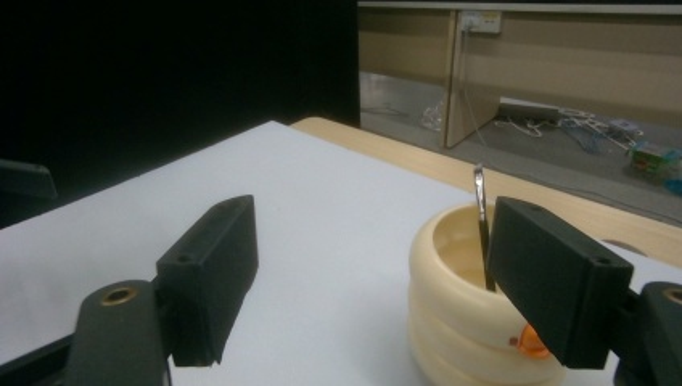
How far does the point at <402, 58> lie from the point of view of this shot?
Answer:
1.96 meters.
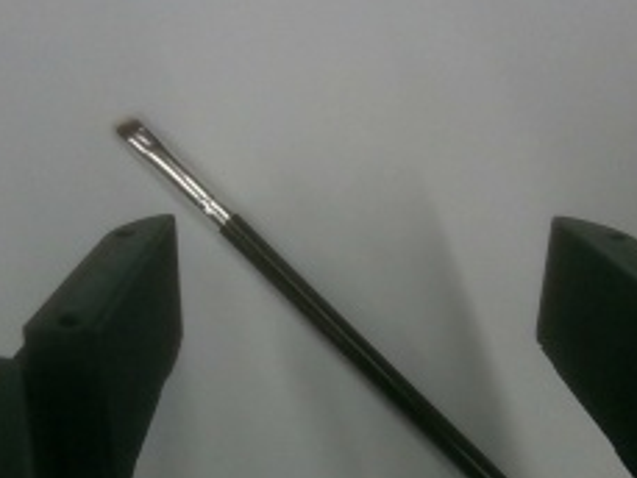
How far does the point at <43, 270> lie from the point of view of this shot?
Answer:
0.14 meters.
